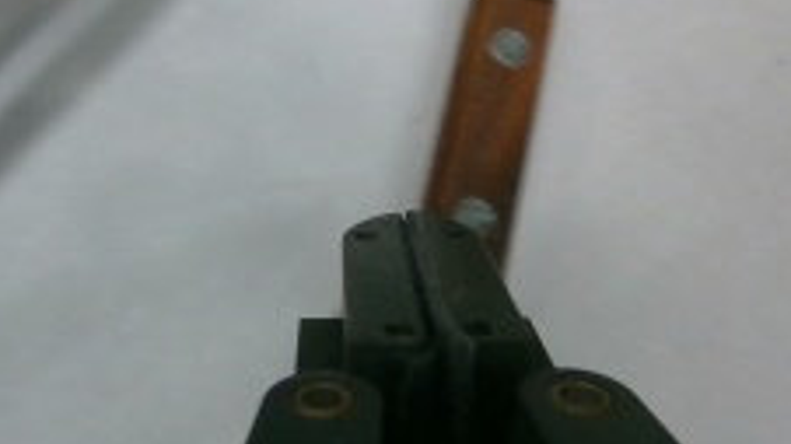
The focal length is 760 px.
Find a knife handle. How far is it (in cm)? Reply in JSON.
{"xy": [505, 40], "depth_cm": 12.1}
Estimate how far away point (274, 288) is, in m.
0.120
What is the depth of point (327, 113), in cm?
12.3
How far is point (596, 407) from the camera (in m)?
0.068
